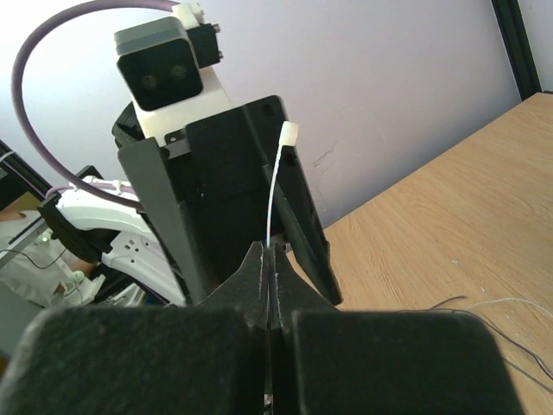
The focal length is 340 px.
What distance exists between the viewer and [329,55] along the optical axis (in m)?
0.72

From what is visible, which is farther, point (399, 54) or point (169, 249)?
point (399, 54)

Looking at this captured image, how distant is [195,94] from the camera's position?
8.36 inches

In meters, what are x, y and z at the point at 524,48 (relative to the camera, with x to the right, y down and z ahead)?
(0.538, -0.351, 0.733)

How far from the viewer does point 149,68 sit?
7.35 inches

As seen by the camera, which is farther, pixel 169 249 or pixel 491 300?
pixel 491 300

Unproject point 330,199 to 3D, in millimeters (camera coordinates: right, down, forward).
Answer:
(131, -26, 862)

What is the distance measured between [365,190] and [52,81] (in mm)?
728

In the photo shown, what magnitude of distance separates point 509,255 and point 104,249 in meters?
0.60

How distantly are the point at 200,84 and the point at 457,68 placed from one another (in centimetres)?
76.0

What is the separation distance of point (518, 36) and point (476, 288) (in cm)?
58.8

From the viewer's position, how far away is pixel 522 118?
2.324ft

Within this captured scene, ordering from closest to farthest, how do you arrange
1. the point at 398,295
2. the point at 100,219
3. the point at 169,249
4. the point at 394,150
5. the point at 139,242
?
the point at 169,249
the point at 100,219
the point at 139,242
the point at 398,295
the point at 394,150

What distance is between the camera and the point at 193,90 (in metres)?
0.21

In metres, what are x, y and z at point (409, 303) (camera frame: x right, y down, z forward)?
(0.206, 0.148, 0.535)

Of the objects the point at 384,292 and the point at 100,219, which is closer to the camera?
the point at 100,219

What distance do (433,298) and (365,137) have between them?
424 millimetres

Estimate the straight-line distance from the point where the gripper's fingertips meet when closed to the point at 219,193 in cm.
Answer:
6.6

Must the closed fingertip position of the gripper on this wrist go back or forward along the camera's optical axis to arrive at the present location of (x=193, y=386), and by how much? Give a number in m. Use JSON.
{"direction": "back", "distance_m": 0.115}

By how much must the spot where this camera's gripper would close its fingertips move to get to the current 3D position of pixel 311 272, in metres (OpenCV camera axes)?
(0.021, 0.011, 0.010)

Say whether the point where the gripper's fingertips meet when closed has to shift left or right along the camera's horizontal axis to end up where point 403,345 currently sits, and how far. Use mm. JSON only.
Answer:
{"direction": "right", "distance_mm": 17}

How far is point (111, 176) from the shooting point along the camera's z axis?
0.76 m

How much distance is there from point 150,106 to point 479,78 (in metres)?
0.83

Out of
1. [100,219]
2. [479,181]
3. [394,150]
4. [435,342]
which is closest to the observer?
[435,342]

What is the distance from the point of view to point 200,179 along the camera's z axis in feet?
0.65

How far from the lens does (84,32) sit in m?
0.64

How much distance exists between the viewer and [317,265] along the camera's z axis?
155 millimetres
